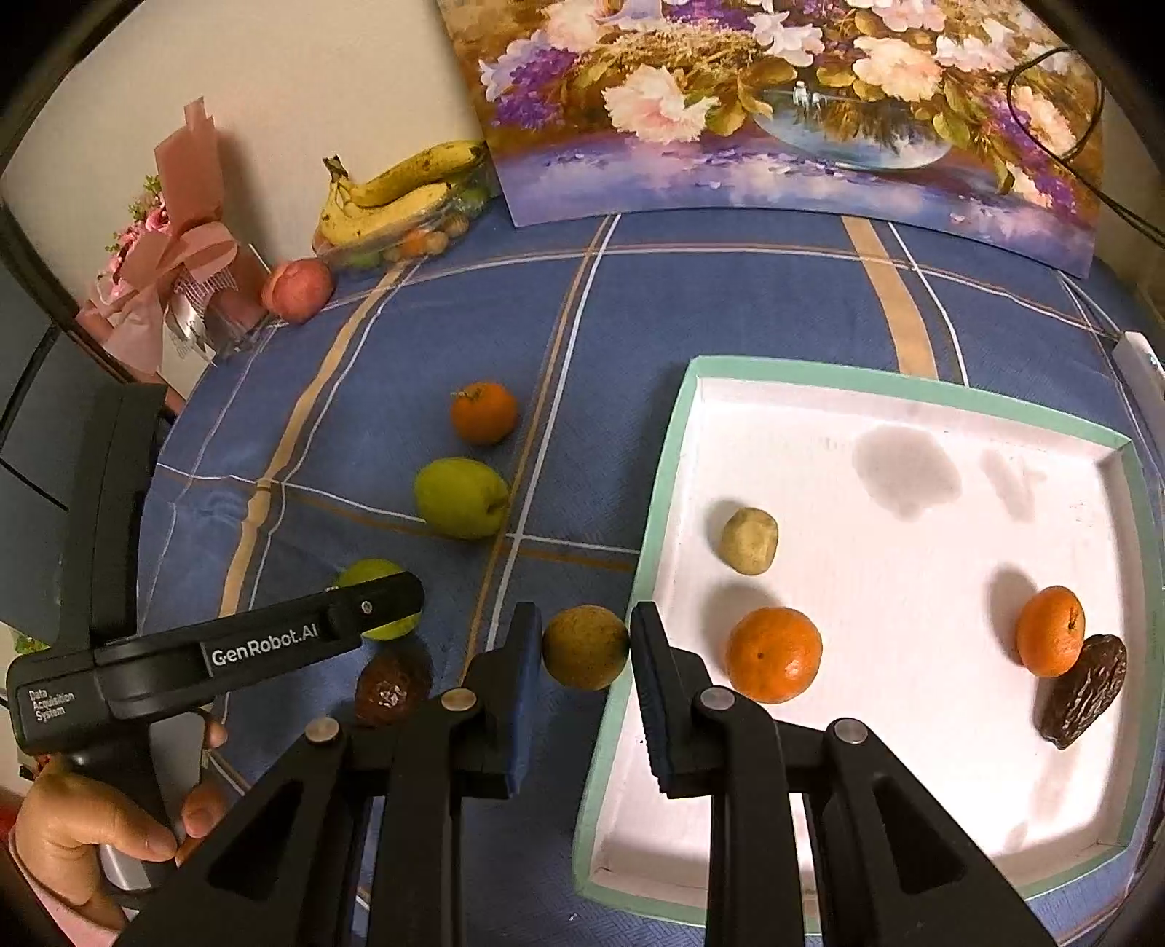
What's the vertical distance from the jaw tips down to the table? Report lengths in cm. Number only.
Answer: 5.8
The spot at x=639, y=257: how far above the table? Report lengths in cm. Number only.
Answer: 0.0
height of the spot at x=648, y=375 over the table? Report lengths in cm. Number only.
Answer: 0.0
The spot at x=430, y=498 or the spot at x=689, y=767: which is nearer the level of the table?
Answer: spot at x=430, y=498
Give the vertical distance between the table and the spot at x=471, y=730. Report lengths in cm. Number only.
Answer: 11.1
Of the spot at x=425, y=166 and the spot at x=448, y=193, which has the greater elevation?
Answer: spot at x=425, y=166
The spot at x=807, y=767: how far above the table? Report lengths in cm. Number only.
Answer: 10.2
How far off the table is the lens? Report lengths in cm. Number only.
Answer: 18.5
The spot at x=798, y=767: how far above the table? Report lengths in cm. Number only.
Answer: 10.3
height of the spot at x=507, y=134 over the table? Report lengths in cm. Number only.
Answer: 8.9
